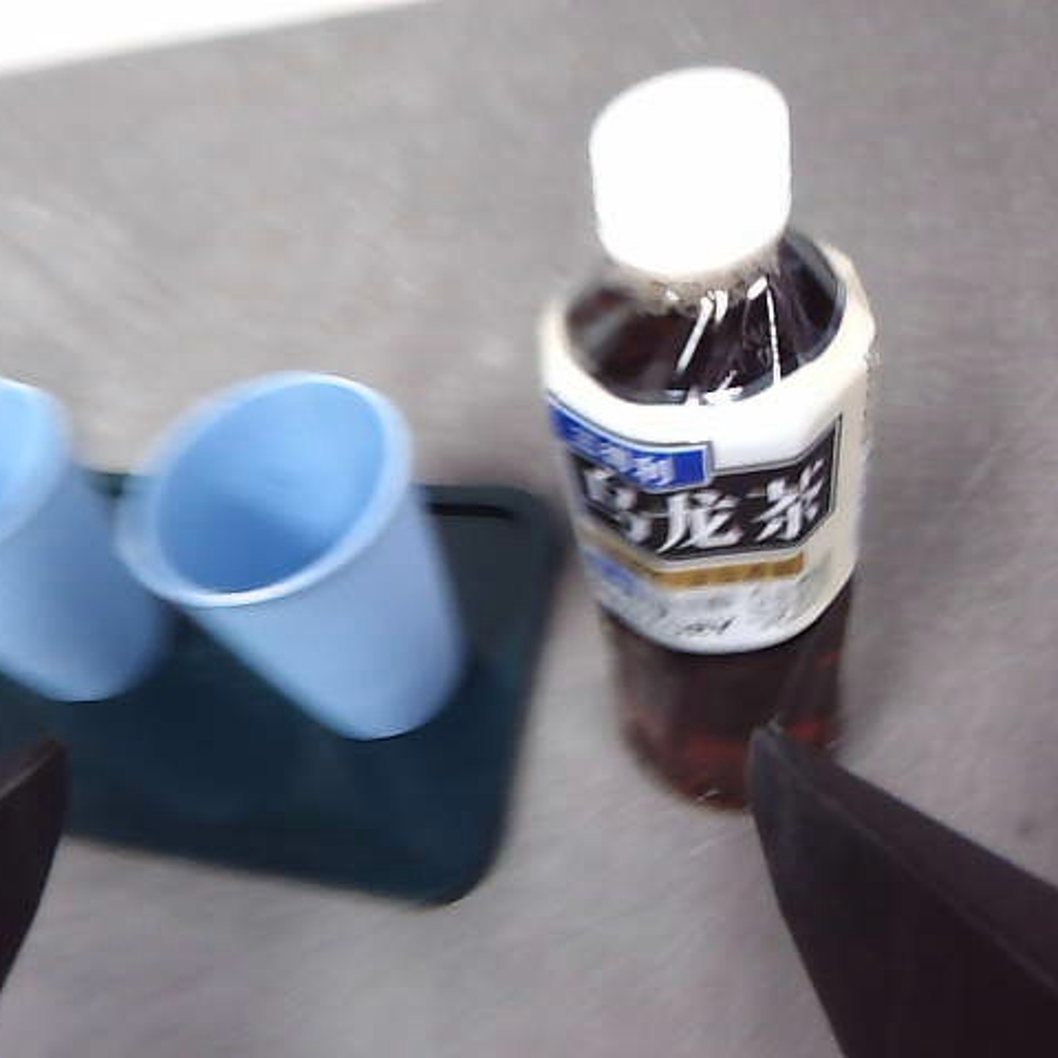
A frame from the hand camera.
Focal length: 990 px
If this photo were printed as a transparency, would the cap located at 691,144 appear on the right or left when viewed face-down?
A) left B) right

A

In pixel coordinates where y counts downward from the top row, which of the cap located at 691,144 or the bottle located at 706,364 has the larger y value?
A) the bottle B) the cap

A

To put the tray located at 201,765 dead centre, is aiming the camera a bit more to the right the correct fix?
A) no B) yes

A

